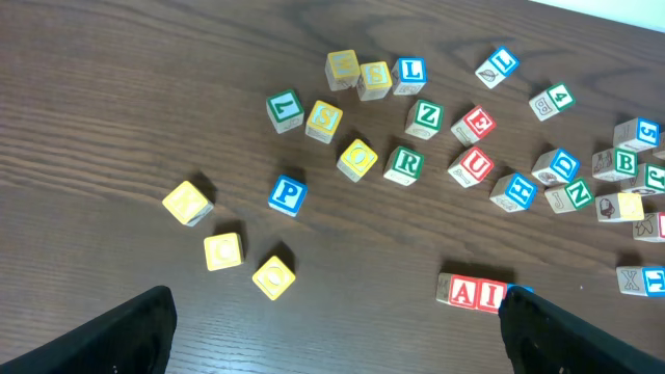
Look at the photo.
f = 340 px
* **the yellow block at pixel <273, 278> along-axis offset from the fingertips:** 17 centimetres
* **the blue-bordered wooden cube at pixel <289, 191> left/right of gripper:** Left
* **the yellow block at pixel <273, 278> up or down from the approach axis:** Down
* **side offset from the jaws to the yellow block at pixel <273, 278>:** Left by 6 centimetres
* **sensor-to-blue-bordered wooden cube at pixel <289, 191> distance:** 33 centimetres
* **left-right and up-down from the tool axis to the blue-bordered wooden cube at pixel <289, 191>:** Left by 4 centimetres / down by 8 centimetres
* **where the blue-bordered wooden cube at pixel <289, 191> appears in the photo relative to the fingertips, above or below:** Above
